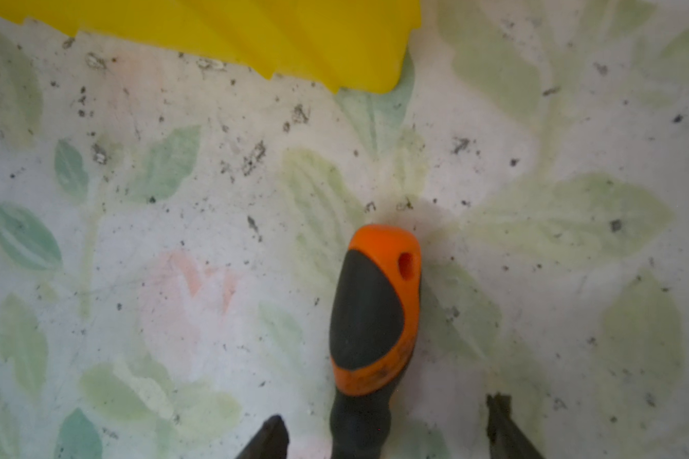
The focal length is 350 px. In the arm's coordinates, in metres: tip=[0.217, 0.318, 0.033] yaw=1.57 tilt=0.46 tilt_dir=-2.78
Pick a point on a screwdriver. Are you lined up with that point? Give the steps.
Screwdriver: at (378, 289)
Where the gripper would land: (389, 415)
Error right in the picture ≈ -0.002 m
Error up in the picture ≈ 0.036 m
Picture right, in the arm's axes = (cos(yaw), sin(yaw)) = (cos(1.57), sin(1.57)) = (0.001, 1.000)
Picture up, in the arm's axes = (-sin(yaw), cos(yaw)) = (-1.000, 0.001)
Move = error right × picture right + error up × picture up = -0.002 × (0.001, 1.000) + 0.036 × (-1.000, 0.001) = (-0.036, -0.002) m
Target = tip + move = (0.217, 0.318) + (-0.036, -0.002) = (0.181, 0.316) m
Distance to move = √((-0.036)² + (-0.002)²) = 0.036 m
Lined up (within 0.02 m)? 0.036 ≥ 0.02, so no
